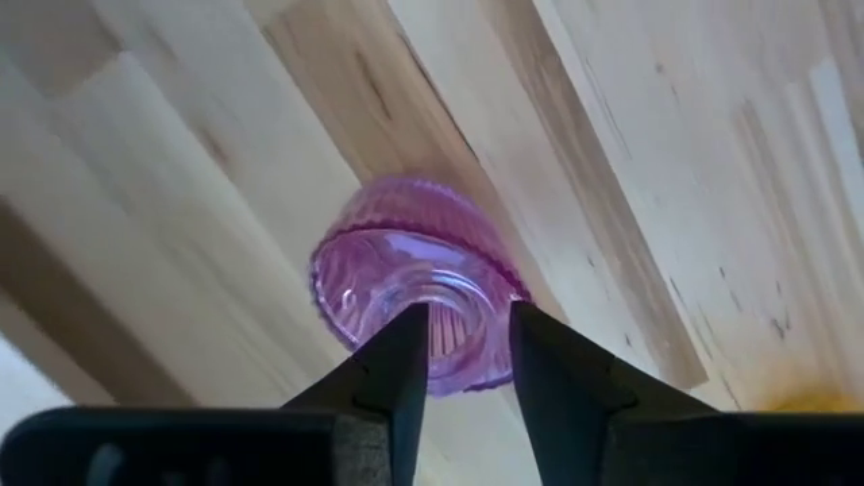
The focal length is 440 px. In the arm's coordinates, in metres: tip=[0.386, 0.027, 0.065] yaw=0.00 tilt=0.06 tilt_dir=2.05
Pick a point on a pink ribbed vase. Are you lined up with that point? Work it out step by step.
Pink ribbed vase: at (404, 270)
Spot straight below the gripper: (472, 301)
Offset right in the picture: about -0.019 m
Offset up in the picture: about 0.008 m
Picture right, in the arm's axes = (cos(yaw), sin(yaw)) = (cos(0.00), sin(0.00)) = (1.000, 0.000)
Picture up, in the arm's axes = (-sin(yaw), cos(yaw)) = (0.000, 1.000)
Move = offset right * picture right + offset up * picture up = -0.019 * (1.000, 0.000) + 0.008 * (0.000, 1.000) = (-0.019, 0.008) m
New position = tip + move = (0.386, 0.027) + (-0.019, 0.008) = (0.367, 0.035) m
Distance to move = sqrt((-0.019)^2 + 0.008^2) = 0.021 m
Lined up (within 0.02 m)? 0.021 >= 0.02, so no
